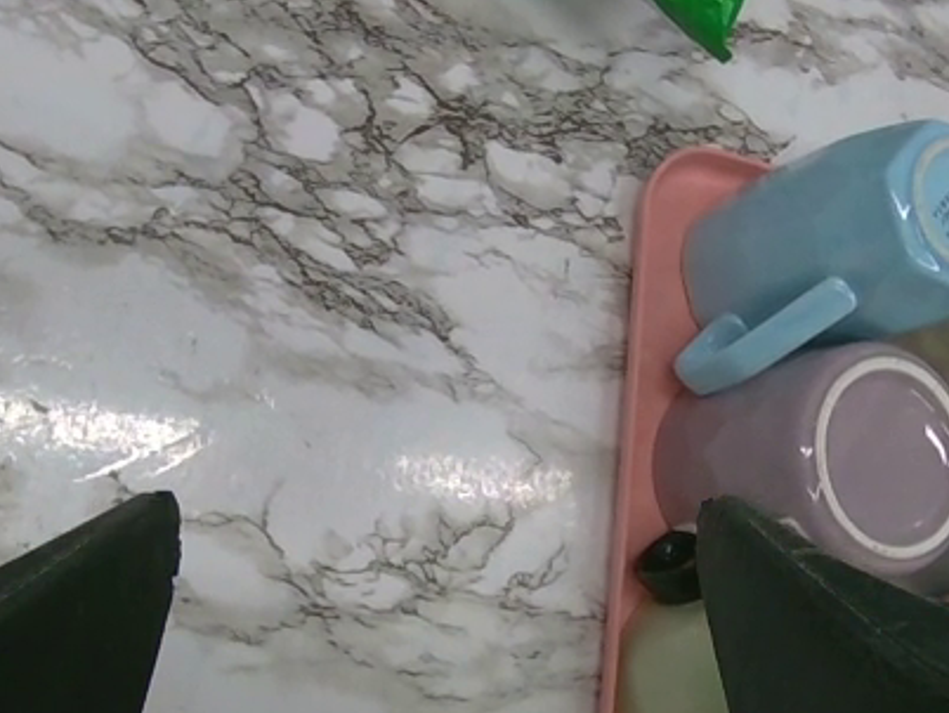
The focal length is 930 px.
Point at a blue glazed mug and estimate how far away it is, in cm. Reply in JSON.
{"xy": [874, 237], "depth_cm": 30.9}
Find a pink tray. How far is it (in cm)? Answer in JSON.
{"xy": [699, 178], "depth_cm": 40.7}
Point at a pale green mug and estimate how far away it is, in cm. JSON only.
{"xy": [669, 702], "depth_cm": 32.9}
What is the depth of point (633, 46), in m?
0.41
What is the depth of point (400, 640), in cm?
34.0
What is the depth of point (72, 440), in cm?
31.1
